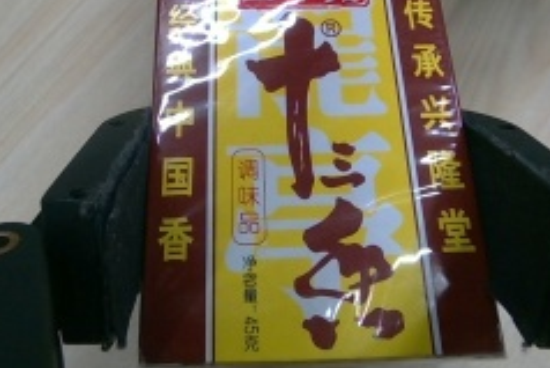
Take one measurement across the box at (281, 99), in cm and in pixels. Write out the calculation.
Real span ≈ 5.0 cm
Edge pixels: (155, 99), (458, 99)
Span in the image = 458 − 155 = 303 px
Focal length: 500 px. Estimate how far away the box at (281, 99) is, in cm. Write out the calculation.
Depth = focal length × real span / span in the image = 500 × 5.0 / 303 = 8.3 cm
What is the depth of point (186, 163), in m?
0.080
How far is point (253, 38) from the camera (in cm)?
8.7
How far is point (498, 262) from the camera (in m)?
0.076
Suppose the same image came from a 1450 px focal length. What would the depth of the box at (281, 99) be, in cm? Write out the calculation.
Depth = focal length × real span / span in the image = 1450 × 5.0 / 303 = 23.9 cm
